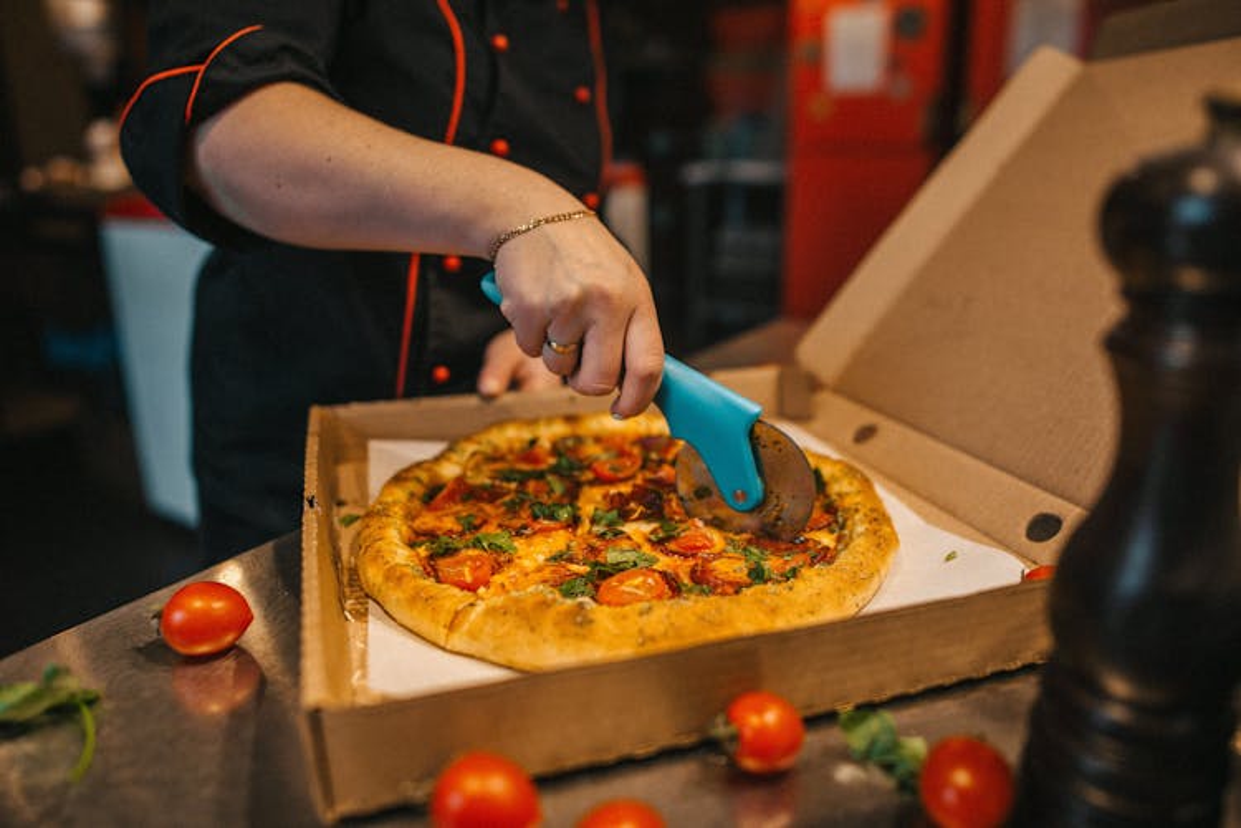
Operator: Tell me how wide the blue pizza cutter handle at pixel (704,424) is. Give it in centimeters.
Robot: roughly 3.6 cm
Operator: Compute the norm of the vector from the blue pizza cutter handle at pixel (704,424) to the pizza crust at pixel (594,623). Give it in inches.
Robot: roughly 5.7 in
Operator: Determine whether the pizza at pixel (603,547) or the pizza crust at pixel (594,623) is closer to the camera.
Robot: the pizza crust
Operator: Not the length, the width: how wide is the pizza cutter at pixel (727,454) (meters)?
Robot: roughly 0.065 m
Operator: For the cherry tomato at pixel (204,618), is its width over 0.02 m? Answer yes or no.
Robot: yes
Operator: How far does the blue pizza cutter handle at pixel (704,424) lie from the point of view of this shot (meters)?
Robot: roughly 0.657 m
